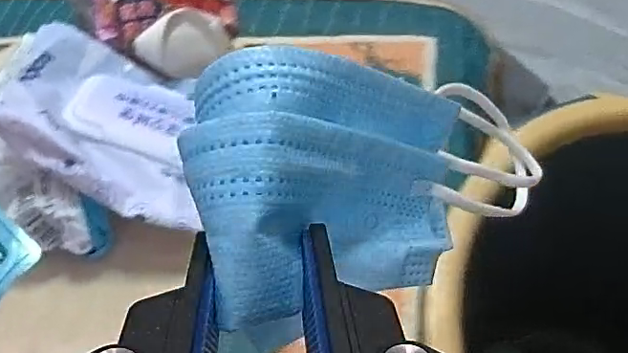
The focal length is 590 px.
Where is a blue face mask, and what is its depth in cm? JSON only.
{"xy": [297, 140], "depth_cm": 12.6}
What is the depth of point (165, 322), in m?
0.09
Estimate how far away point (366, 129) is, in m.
0.14
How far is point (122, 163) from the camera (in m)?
0.30
